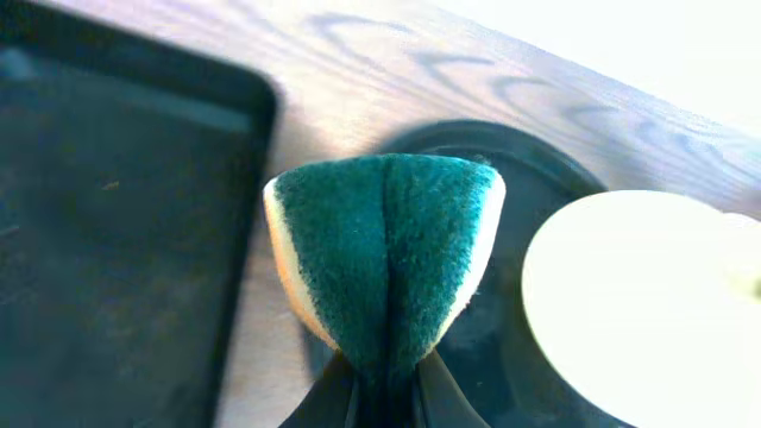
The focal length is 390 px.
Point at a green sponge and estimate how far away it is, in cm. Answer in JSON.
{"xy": [384, 220], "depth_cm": 7.9}
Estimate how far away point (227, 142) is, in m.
0.275
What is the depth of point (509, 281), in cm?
32.8
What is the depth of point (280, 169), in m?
0.287
